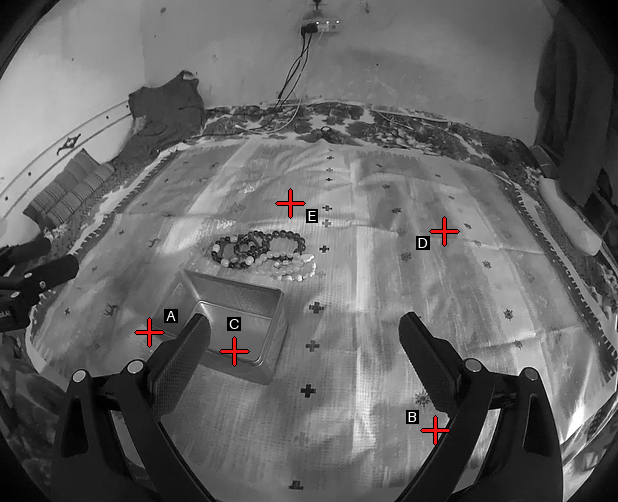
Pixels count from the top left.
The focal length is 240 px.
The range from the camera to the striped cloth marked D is 0.431 m.
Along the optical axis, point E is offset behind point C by 0.215 m.
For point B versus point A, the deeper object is point A.
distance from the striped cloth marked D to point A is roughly 0.552 m
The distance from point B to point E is 0.463 m.
